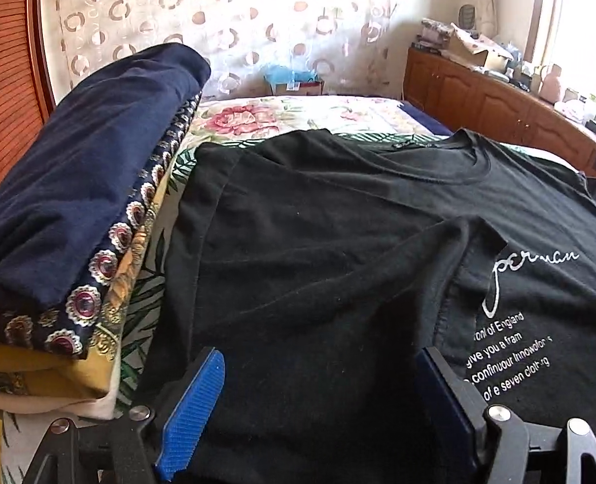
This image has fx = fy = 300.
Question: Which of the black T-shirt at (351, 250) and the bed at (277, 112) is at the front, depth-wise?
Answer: The black T-shirt

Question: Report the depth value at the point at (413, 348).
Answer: About 11.8 centimetres

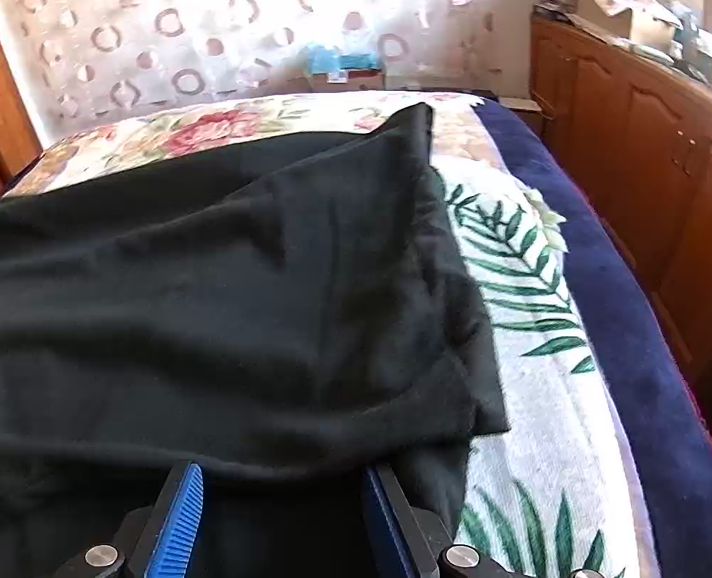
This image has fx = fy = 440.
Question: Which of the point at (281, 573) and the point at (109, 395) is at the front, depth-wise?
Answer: The point at (281, 573)

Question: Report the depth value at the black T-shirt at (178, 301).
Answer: About 17.4 centimetres

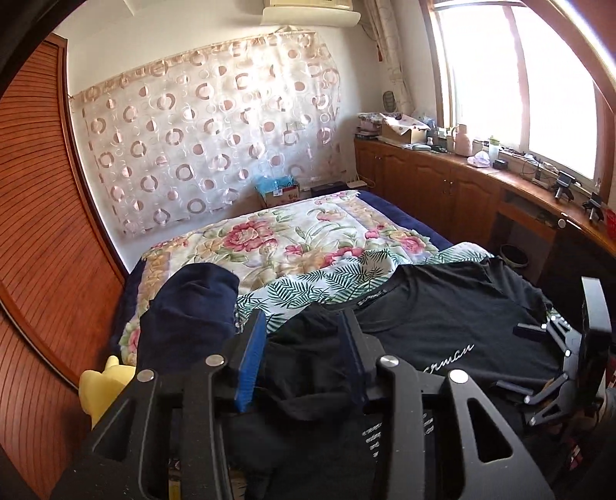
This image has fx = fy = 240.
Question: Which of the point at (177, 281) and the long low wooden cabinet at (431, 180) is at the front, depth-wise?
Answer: The point at (177, 281)

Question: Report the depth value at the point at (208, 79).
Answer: About 129.5 centimetres

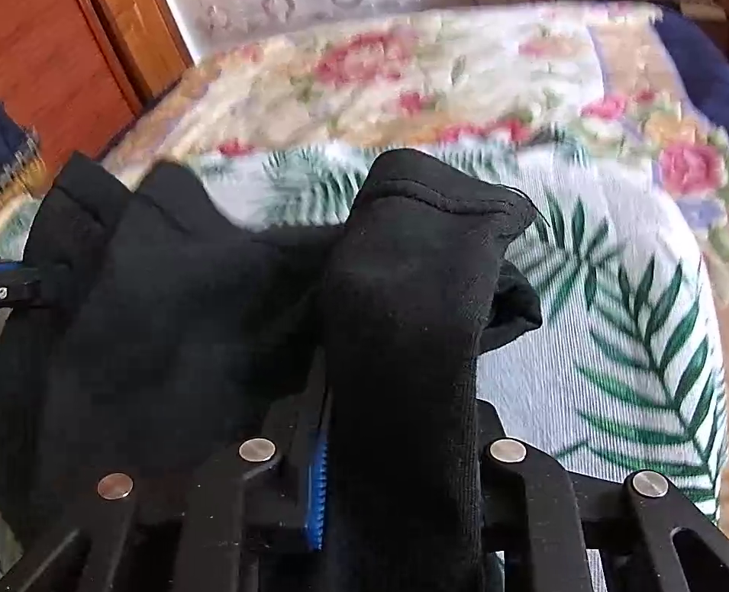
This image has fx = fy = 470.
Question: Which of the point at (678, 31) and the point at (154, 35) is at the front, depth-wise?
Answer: The point at (678, 31)

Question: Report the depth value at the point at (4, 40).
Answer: About 78.4 centimetres

